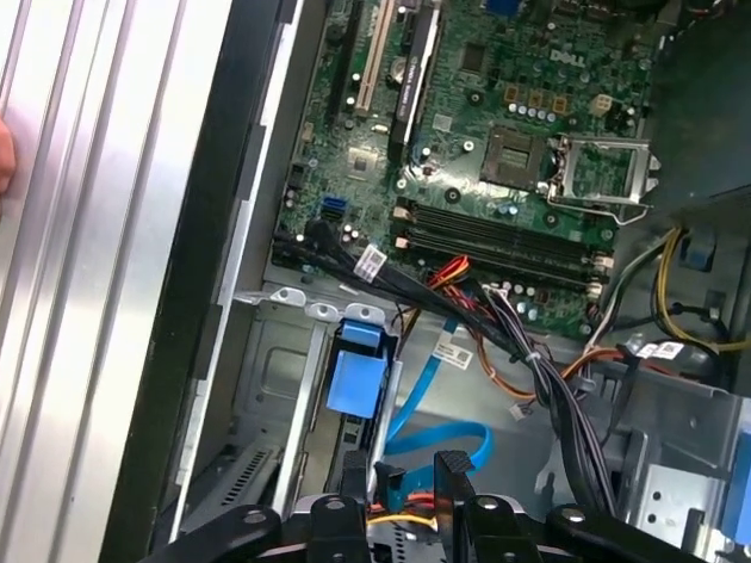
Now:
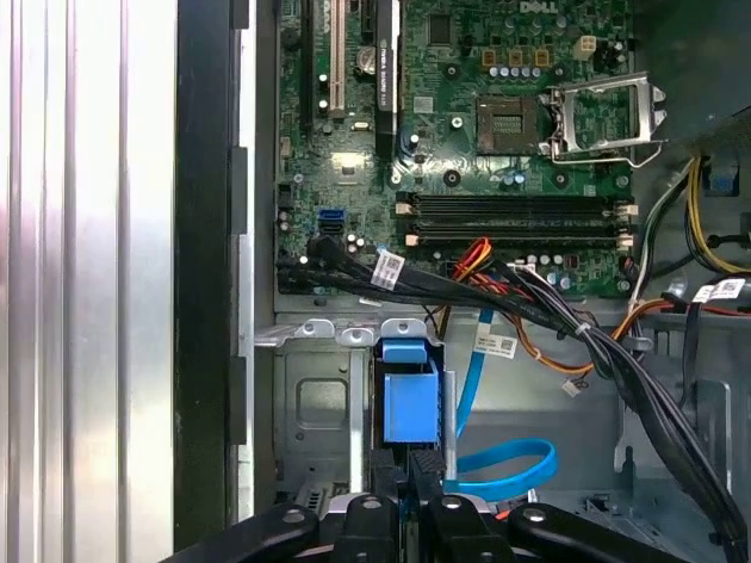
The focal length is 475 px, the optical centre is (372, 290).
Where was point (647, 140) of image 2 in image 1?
[636, 202]
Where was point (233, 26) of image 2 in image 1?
[278, 19]
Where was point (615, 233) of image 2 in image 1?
[588, 279]
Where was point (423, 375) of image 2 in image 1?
[373, 358]
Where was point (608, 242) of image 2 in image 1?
[579, 287]
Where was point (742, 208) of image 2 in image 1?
[710, 284]
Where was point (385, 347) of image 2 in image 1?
[346, 327]
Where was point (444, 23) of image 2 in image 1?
[478, 52]
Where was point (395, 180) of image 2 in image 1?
[400, 185]
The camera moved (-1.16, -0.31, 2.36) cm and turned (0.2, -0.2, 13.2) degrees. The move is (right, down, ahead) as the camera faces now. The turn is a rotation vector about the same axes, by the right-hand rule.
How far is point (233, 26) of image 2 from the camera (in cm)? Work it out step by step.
In image 1: (278, 19)
Lens distortion: small
Without the rotation = (278, 19) rotated by (-0.2, 0.2, -13.2) degrees = (221, 50)
Shift in y = 50 - 26 = 24 px
Pixels from centre = 50 - 290 = -240 px
Depth = (focal length * move down - pixels from centre * move ahead) / shift = (475 * (-0.31) - (-240) * 2.36) / 24 = (-147.25 - (-566.4)) / 24 = 419.15 / 24 = 17.5 cm
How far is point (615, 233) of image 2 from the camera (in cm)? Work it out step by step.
In image 1: (588, 279)
Lens distortion: small
Without the rotation = (588, 279) rotated by (-0.2, 0.2, -13.2) degrees = (582, 231)
Shift in x = 582 - 615 = -33 px
Pixels from centre = 582 - 372 = 210 px
Depth = (focal length * move right - pixels from centre * move ahead) / shift = (475 * (-1.16) - 210 * 2.36) / (-33) = (-551 - 495.6) / (-33) = -1046.6 / (-33) = 31.7 cm
